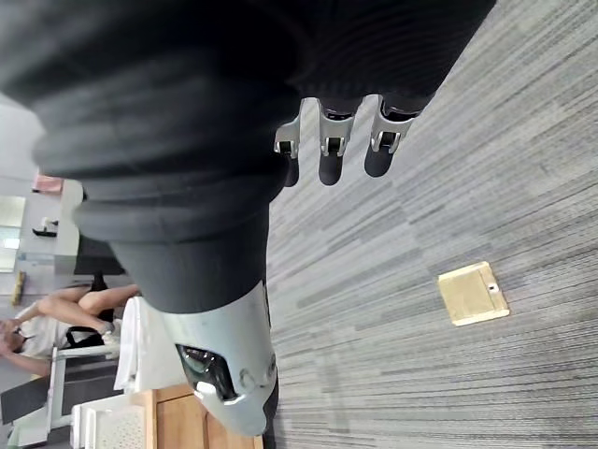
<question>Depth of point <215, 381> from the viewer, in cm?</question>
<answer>Point <215, 381> sits about 7.2 cm away.</answer>
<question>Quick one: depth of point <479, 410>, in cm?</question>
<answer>It's about 57.7 cm away.</answer>
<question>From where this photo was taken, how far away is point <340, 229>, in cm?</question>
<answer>Around 92.0 cm.</answer>
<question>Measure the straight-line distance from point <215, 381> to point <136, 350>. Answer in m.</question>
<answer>Looks like 1.586 m.</answer>
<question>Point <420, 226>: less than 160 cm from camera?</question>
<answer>yes</answer>
